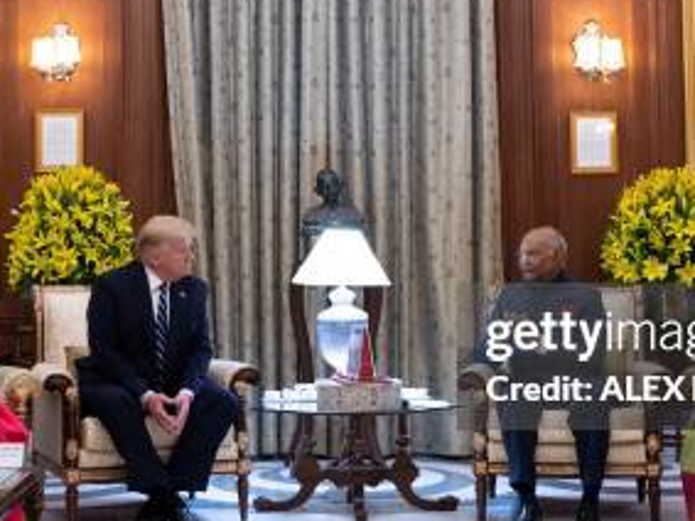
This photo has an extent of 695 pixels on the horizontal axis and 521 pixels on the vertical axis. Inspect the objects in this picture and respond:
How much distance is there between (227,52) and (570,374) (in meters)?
3.09

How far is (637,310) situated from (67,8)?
3.69 metres

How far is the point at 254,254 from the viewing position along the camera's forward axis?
861cm

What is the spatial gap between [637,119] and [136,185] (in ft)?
9.83

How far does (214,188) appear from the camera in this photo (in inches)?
337

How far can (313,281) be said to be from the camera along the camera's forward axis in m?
6.74

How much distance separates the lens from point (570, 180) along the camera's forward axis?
8660 millimetres

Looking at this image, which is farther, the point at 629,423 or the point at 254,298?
the point at 254,298

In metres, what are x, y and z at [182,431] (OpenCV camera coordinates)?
(-0.71, 0.73, 6.29)

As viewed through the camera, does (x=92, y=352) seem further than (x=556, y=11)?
No

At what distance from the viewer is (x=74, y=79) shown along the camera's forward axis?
846 centimetres

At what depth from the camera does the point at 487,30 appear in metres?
8.67

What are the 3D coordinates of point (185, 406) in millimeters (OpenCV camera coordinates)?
(-695, 625, 6273)

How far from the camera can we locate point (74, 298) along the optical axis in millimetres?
7284

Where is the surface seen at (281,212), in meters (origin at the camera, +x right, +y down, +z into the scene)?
(-0.39, -0.28, 8.58)

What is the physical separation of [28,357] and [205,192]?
1.43 metres

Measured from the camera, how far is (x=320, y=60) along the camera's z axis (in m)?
8.61

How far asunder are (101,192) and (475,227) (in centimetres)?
225

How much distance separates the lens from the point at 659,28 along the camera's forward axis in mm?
8727

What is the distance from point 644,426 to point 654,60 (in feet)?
9.75

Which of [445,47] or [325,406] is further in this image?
[445,47]
